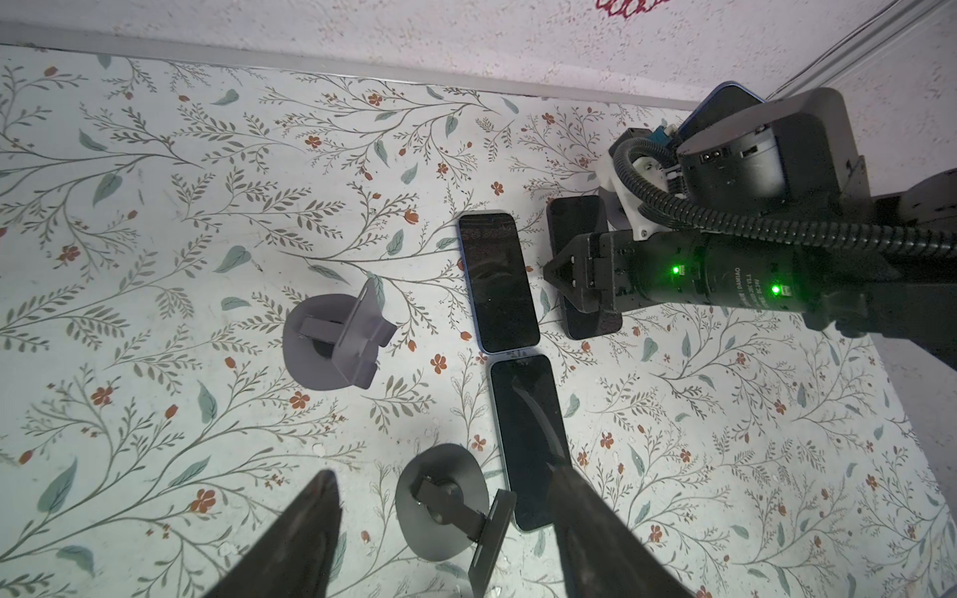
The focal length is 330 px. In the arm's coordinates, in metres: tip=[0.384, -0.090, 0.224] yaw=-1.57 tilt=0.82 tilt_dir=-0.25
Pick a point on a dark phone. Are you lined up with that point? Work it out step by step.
Dark phone: pixel (576, 215)
Going straight down, the gripper lands at: (381, 438)
Offset right in the image: about 0.217 m
Offset up in the image: about 0.233 m
Image right, in the arm's axes = (cos(yaw), sin(yaw)) = (cos(-1.57), sin(-1.57)) = (0.001, -1.000)
Image up, in the arm's axes = (-sin(yaw), cos(yaw)) = (1.000, 0.001)
Move = offset right * image right + offset up * image up = 0.217 * (0.001, -1.000) + 0.233 * (1.000, 0.001) = (0.233, -0.217) m
New position = tip + move = (0.384, -0.090) + (0.233, -0.217) = (0.617, -0.307) m
Distance to move = sqrt(0.233^2 + (-0.217)^2) = 0.318 m
Lined up (within 0.02 m)? 0.318 >= 0.02, so no
